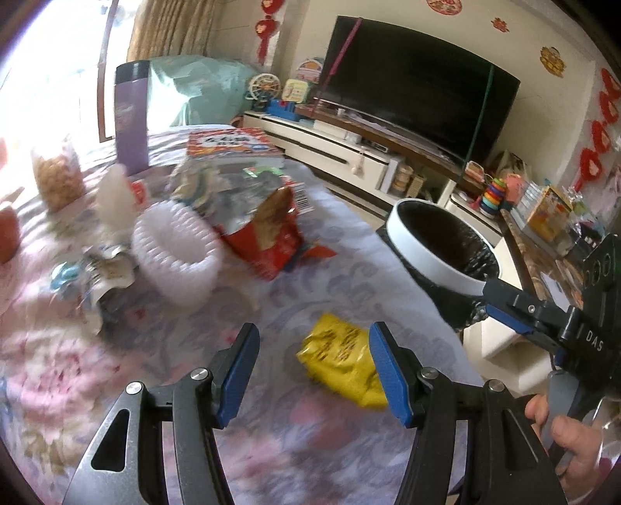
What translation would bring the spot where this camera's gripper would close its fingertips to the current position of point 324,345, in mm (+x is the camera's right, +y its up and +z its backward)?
(7, -14, -13)

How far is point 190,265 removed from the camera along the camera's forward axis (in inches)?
5.47

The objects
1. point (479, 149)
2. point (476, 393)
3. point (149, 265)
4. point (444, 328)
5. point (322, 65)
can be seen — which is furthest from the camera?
point (322, 65)

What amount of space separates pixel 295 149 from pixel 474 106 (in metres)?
1.156

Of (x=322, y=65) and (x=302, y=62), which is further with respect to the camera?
(x=302, y=62)

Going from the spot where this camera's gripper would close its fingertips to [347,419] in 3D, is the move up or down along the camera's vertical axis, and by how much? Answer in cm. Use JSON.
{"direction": "down", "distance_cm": 7.2}

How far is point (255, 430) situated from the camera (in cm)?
12.3

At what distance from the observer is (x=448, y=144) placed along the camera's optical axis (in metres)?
1.100

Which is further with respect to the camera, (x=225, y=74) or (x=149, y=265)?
(x=225, y=74)

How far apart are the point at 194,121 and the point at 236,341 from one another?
165.9cm

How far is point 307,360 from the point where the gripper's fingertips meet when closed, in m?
0.024

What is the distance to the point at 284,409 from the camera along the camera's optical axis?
139 mm

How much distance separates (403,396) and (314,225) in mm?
230

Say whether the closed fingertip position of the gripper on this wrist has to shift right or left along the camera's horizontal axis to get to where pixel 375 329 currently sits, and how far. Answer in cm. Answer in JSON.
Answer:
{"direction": "right", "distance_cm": 2.9}

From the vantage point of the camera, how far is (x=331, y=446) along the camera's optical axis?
126 mm

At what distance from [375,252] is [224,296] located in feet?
0.554

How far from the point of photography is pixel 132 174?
11.11 inches

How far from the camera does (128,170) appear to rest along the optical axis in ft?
0.894

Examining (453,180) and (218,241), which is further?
(453,180)

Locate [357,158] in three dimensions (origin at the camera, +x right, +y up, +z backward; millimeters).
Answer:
(251, 623, -1272)

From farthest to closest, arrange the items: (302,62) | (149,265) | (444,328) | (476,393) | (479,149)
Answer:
1. (302,62)
2. (479,149)
3. (444,328)
4. (149,265)
5. (476,393)

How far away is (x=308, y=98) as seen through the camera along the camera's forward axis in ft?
4.455

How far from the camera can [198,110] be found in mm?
1182

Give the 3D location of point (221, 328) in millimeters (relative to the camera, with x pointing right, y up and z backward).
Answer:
(-70, -47, -168)

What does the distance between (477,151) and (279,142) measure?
126.8 centimetres

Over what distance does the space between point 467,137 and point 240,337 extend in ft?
4.876

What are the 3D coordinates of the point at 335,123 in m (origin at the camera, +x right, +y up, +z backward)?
(0.127, 0.852, -1.246)
